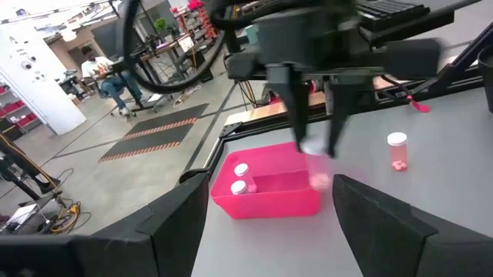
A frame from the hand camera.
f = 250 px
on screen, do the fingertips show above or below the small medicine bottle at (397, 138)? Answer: Below
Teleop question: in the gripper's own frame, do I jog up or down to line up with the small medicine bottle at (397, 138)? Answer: down
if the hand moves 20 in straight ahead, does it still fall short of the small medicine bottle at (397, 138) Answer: Nope
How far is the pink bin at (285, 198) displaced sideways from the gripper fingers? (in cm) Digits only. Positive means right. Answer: 5
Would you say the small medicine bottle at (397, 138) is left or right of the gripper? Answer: right
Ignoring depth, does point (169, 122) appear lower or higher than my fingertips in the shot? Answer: Higher
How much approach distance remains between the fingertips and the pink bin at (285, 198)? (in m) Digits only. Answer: 0.24
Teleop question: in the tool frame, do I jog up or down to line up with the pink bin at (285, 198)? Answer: down
